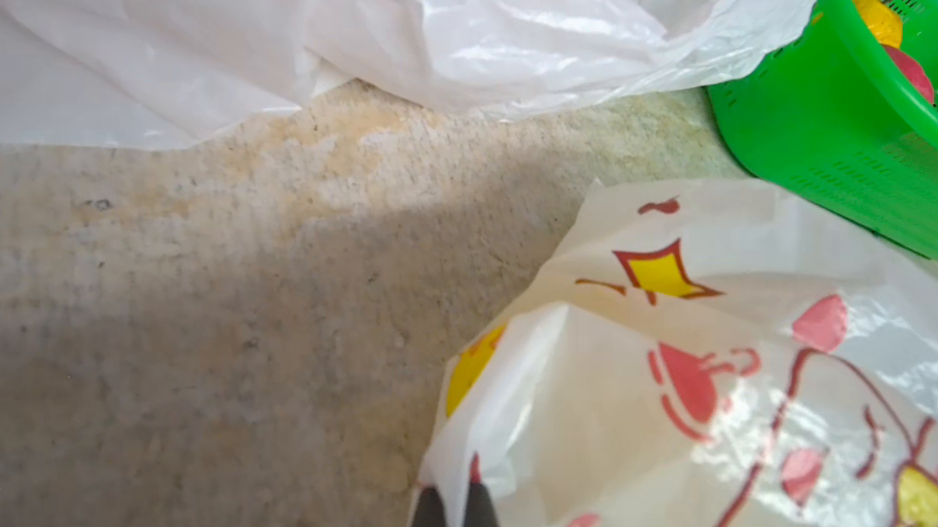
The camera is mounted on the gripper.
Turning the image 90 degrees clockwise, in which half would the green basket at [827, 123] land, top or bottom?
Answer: bottom
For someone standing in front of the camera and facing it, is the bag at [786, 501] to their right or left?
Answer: left
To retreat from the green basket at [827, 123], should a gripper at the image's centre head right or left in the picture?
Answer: left
